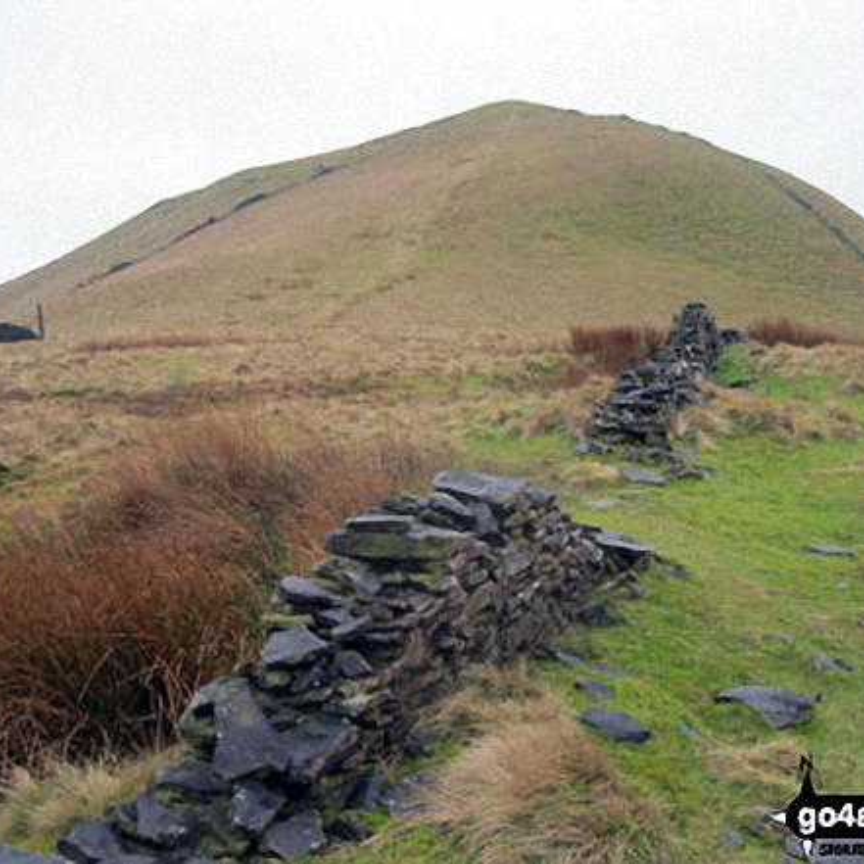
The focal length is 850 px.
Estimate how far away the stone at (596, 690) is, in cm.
555.3
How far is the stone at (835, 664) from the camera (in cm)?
622.5
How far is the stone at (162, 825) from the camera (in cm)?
373.0
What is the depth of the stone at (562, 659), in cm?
609.8
